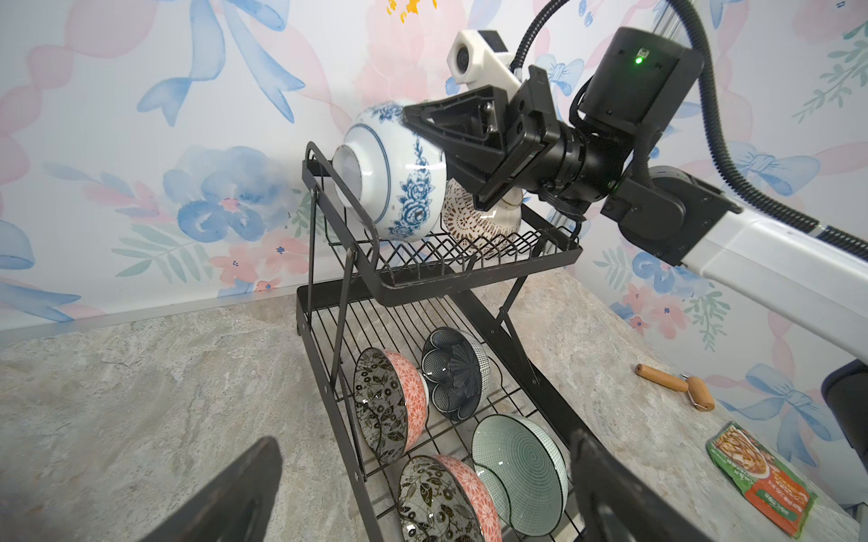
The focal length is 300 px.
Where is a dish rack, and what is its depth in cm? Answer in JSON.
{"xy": [402, 292], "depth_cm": 21.6}
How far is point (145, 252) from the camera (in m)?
0.40
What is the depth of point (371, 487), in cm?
33.5
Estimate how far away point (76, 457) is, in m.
0.29
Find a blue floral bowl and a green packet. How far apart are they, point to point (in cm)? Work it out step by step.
Blue floral bowl: at (390, 166), depth ≈ 22.5 cm
Green packet: at (773, 488), depth ≈ 48.2 cm
Offset across the image ≈ 69.9 cm
Depth offset = 48.2 − 22.5 = 25.7 cm
Total distance = √(offset across the image² + depth offset²) = √(69.9² + 25.7²) = 74.5 cm
